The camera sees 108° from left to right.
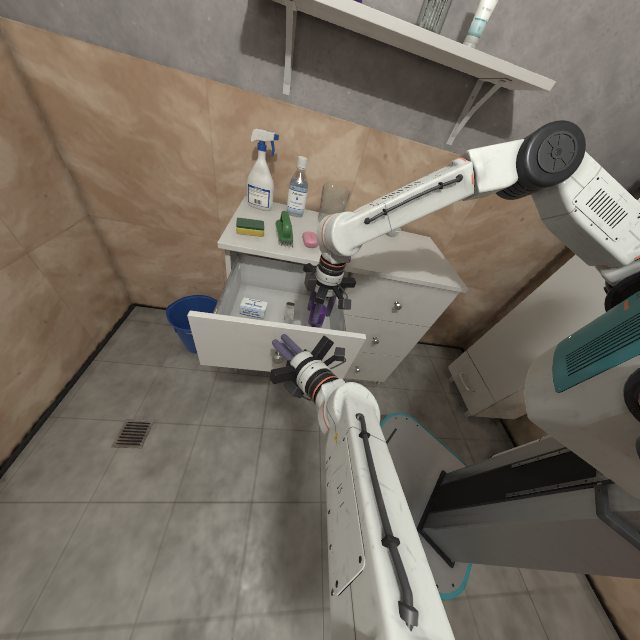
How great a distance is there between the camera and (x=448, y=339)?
73.01 inches

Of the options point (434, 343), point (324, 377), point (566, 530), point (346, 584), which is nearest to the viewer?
point (346, 584)

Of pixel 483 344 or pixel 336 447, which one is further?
pixel 483 344

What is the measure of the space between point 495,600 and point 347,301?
4.640ft

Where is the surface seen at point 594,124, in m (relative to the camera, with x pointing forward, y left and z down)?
(0.898, -1.074, -0.765)

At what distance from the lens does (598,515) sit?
15.96 inches

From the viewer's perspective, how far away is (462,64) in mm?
696

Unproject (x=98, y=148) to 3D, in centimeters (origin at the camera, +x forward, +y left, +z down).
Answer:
(91.7, 88.4, -68.5)

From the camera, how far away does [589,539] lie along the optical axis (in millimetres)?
433

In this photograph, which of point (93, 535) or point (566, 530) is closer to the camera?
point (566, 530)

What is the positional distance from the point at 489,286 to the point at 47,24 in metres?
2.173

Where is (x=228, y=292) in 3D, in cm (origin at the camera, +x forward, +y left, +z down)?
(75.7, 30.2, -9.1)

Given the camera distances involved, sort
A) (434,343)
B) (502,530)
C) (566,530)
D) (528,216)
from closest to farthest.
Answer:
(566,530)
(502,530)
(528,216)
(434,343)

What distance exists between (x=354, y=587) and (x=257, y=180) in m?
1.080

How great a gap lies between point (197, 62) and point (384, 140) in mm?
695

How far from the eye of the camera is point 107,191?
1.029 metres

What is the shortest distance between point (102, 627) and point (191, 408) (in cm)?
67.9

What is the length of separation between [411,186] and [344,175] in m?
0.669

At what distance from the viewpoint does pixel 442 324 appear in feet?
5.649

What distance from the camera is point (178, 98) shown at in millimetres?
819

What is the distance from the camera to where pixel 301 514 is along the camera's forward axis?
38.81 inches

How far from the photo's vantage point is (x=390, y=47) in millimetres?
746

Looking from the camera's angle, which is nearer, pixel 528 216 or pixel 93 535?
pixel 93 535
